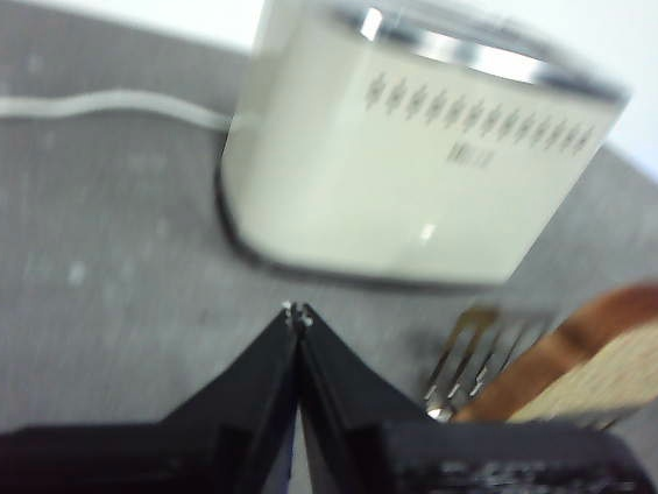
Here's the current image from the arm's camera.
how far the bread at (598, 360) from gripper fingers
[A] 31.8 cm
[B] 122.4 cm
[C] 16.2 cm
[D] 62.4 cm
[C]

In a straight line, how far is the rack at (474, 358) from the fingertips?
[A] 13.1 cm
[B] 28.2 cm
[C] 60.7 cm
[B]

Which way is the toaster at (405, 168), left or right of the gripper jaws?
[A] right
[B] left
[A]

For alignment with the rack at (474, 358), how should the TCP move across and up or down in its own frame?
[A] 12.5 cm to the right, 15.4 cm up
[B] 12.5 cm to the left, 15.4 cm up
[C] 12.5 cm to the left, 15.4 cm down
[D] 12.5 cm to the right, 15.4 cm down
[D]

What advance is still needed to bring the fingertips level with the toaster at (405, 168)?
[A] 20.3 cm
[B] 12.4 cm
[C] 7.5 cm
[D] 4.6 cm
[A]

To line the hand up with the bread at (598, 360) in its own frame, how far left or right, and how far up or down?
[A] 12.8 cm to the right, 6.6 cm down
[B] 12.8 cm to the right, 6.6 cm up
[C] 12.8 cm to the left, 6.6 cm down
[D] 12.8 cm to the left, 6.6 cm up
[A]

